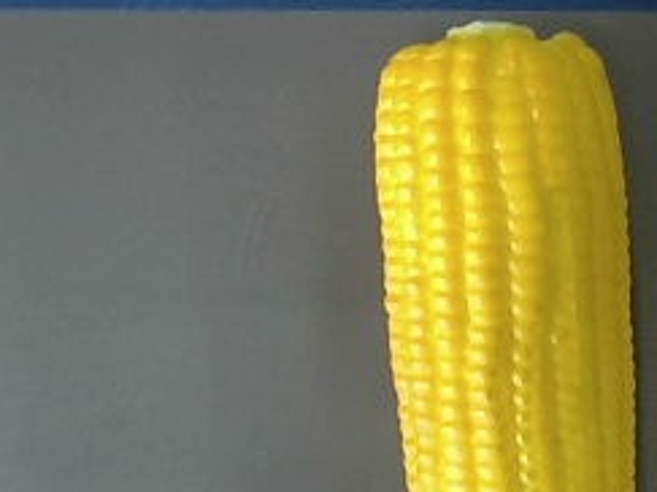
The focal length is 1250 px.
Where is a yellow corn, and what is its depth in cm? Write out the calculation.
Pixel: (498, 147)
Opposite edges: (407, 466), (631, 448)
Apparent span = sqrt((631 - 407)^2 + (466 - 448)^2) = 225 px
Actual span ≈ 4.5 cm
Depth = focal length * actual span / apparent span = 1250 * 4.5 / 225 = 25.0 cm
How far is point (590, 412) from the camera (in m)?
0.245
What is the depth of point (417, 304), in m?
0.246
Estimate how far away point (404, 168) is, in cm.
24.5
